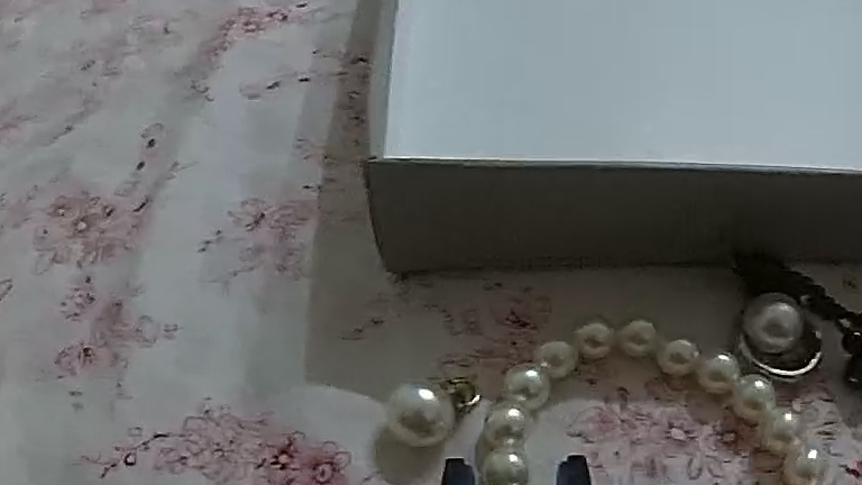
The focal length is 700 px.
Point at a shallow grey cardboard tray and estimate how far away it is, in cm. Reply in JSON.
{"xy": [439, 213], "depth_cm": 13.9}
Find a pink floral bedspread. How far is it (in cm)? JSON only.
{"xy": [27, 345], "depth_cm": 14.0}
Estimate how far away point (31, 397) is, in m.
0.132
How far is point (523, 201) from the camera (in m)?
0.137
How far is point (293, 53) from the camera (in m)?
0.207
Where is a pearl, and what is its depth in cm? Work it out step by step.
Pixel: (420, 417)
Opposite edges: (385, 415), (455, 415)
Size in pixels = 455 − 385 = 70 px
Actual size ≈ 1.3 cm
Depth = focal length × actual size / size in pixels = 700 × 1.3 / 70 = 13.0 cm
